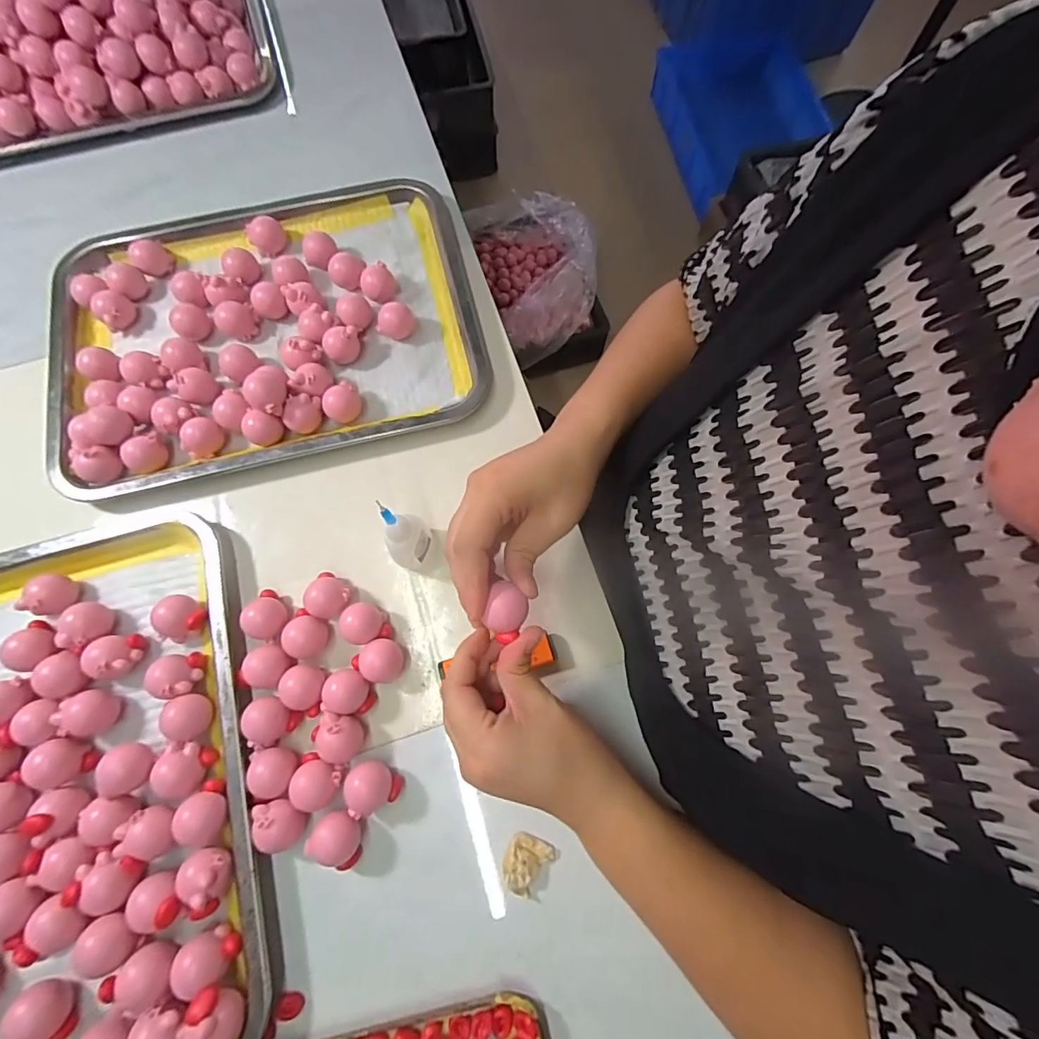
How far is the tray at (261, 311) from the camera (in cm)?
42.4
